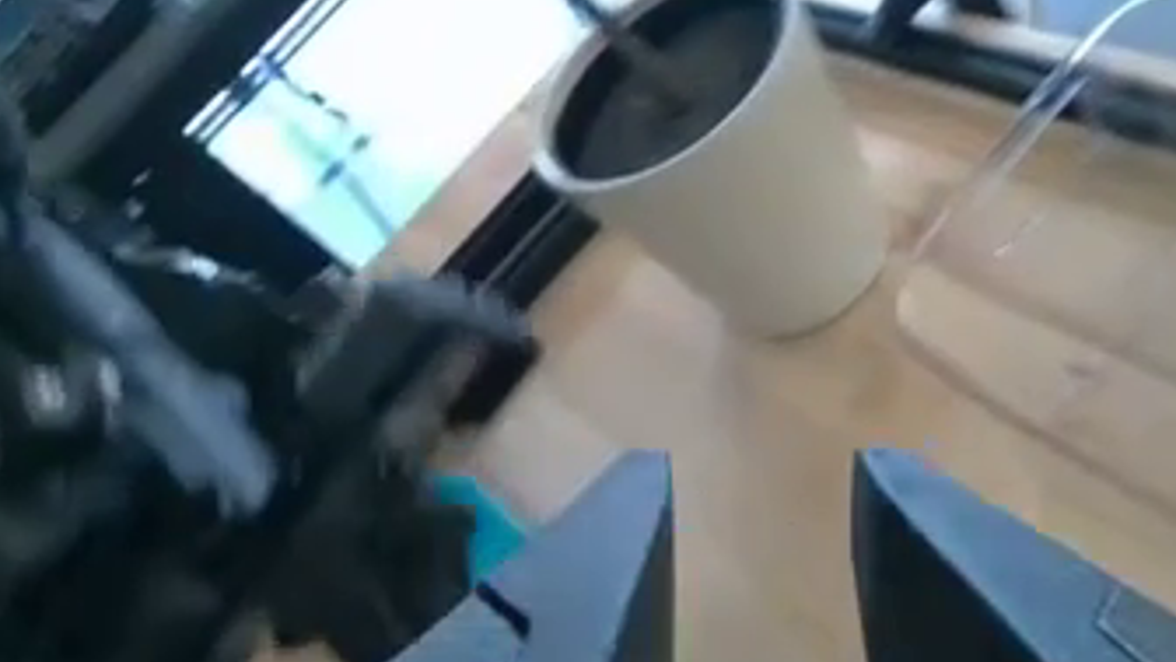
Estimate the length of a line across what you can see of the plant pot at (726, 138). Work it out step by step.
Real size ≈ 11.3 cm
Edge pixels: (656, 257), (819, 42)
Size in the image = √((819 - 656)² + (257 - 42)²) = 270 px
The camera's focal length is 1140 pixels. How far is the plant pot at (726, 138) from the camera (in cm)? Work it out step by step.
Depth = focal length · real size / size in the image = 1140 · 11.3 / 270 = 47.7 cm
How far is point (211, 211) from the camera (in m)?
1.023
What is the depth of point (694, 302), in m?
0.603
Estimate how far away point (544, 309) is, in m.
0.676
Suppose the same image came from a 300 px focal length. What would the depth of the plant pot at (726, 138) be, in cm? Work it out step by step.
Depth = focal length · real size / size in the image = 300 · 11.3 / 270 = 12.6 cm
